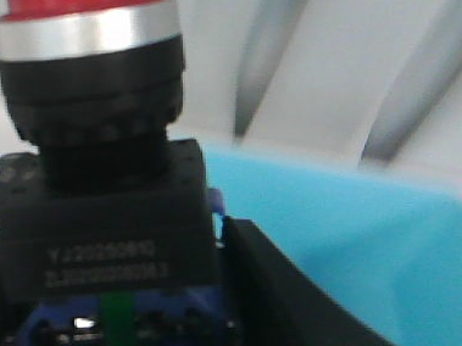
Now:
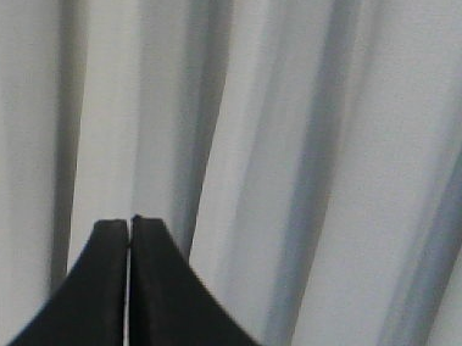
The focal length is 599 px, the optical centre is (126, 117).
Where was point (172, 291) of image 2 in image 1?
on the gripper
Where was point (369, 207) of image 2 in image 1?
out of view
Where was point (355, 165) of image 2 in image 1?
out of view
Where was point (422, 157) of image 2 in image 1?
out of view
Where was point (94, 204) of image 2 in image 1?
out of view
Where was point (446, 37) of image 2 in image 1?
out of view
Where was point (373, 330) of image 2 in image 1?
out of view
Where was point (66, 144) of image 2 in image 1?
out of view
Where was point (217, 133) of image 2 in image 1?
out of view
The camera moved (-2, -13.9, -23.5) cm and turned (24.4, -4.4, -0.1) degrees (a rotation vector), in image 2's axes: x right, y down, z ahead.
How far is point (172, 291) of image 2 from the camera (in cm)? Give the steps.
Match in image 1: it moves with the camera, so can't triangulate
Estimated depth ≈ 8.5 cm
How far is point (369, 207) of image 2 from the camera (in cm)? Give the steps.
Match in image 1: out of view, so can't triangulate
Estimated depth ≈ 53.1 cm
